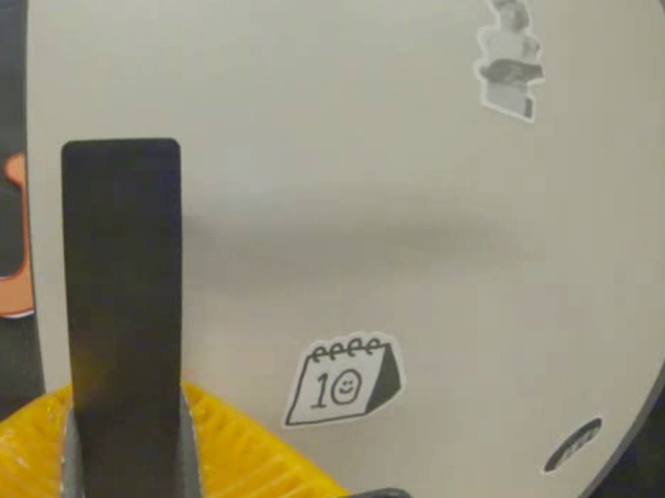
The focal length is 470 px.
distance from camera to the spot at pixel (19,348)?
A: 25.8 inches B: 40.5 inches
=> A: 25.8 inches
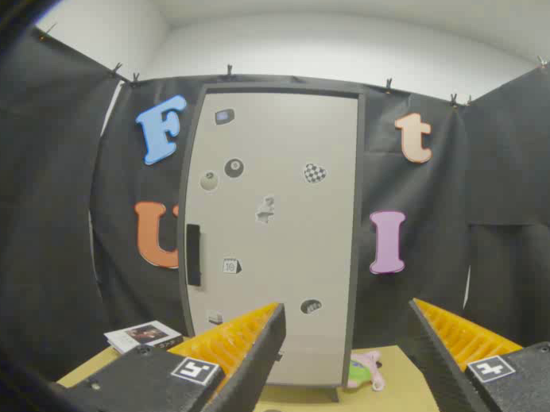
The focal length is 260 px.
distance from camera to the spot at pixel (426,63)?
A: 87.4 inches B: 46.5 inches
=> B: 46.5 inches
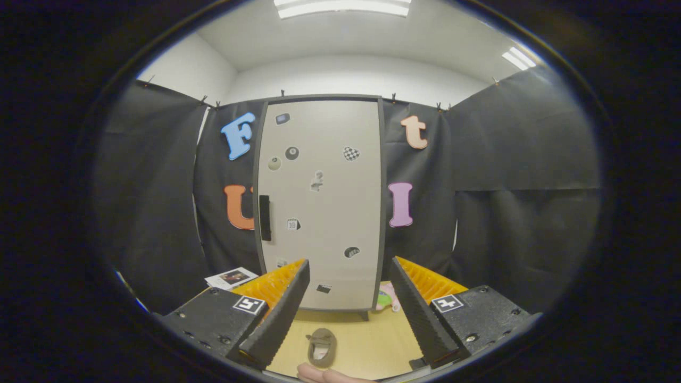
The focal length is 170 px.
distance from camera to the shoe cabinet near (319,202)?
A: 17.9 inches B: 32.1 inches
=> A: 17.9 inches
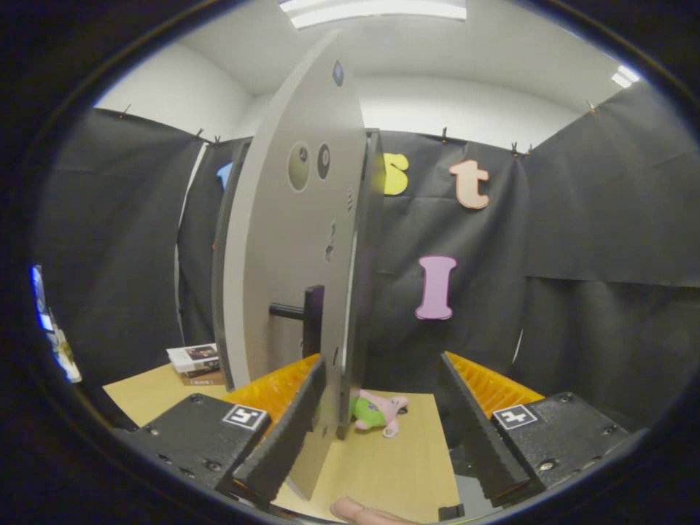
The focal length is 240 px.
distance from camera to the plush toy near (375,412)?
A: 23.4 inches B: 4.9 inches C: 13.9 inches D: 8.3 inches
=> A: 23.4 inches
